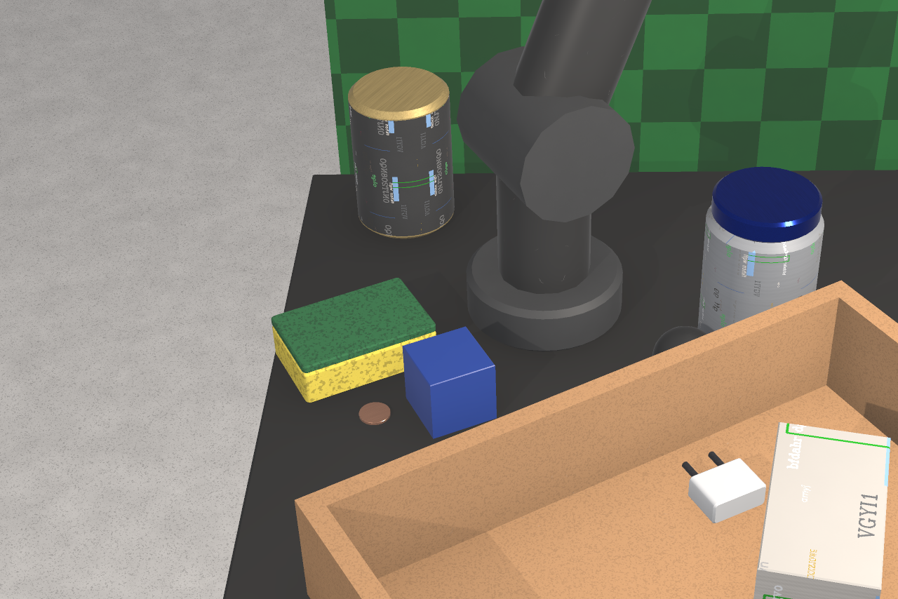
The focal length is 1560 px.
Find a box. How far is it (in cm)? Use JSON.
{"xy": [824, 515], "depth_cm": 81.3}
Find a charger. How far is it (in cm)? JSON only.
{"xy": [725, 489], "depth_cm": 91.8}
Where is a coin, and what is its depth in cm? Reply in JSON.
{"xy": [374, 413], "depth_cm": 101.0}
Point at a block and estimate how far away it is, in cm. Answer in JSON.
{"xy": [450, 381], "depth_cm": 96.9}
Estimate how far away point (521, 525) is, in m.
0.924
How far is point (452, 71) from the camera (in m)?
1.428
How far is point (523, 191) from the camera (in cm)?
97.0
